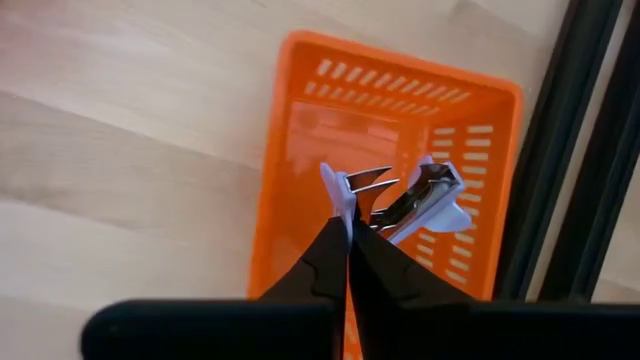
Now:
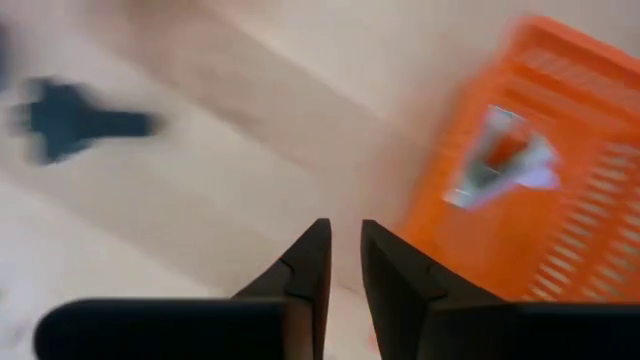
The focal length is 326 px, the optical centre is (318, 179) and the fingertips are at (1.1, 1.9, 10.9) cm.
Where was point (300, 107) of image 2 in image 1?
[114, 165]
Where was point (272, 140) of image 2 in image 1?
[91, 208]
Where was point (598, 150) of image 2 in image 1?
[430, 134]
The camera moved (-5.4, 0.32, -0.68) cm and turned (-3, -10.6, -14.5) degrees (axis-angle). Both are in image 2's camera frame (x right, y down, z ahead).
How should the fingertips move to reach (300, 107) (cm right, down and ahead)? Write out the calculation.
Same point in image 1: (114, 165)
Lens distortion: small
Corrected for the turn = (114, 165) rotated by (3, 10.6, 14.5) degrees = (199, 111)
Disparity in x = 199 − 300 = -101 px
Pixels from centre = 199 − 318 = -119 px
Depth = (focal length × move right − pixels from centre × move ahead) / disparity = (326 × (-5.4) − (-119) × (-0.68)) / (-101) = (-1760.4 − 80.92) / (-101) = -1841.32 / (-101) = 18.2 cm
Right of the camera = (x − centre x) × depth / focal length = (300 − 318) × 18.2 / 326 = -1.0 cm
Down from the camera = (y − centre y) × depth / focal length = (107 − 179) × 18.2 / 326 = -4.0 cm
From the fingertips = (right, down, depth) − fingertips = (-1.0, -4.0, 18.2) − (1.1, 1.9, 10.9) = (-2.1, -5.9, 7.3) cm
Between the fingers? no
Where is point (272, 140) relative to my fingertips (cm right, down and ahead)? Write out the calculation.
Same point in image 1: (91, 208)
Lens distortion: small
Corrected for the turn = (91, 208) rotated by (3, 10.6, 14.5) degrees = (172, 144)
Disparity in x = 172 − 272 = -100 px
Pixels from centre = 172 − 318 = -146 px
Depth = (focal length × move right − pixels from centre × move ahead) / disparity = (326 × (-5.4) − (-146) × (-0.68)) / (-100) = (-1760.4 − 99.28) / (-100) = -1859.68 / (-100) = 18.6 cm
Right of the camera = (x − centre x) × depth / focal length = (272 − 318) × 18.6 / 326 = -2.6 cm
Down from the camera = (y − centre y) × depth / focal length = (140 − 179) × 18.6 / 326 = -2.2 cm
From the fingertips = (right, down, depth) − fingertips = (-2.6, -2.2, 18.6) − (1.1, 1.9, 10.9) = (-3.7, -4.1, 7.7) cm
Between the fingers? no
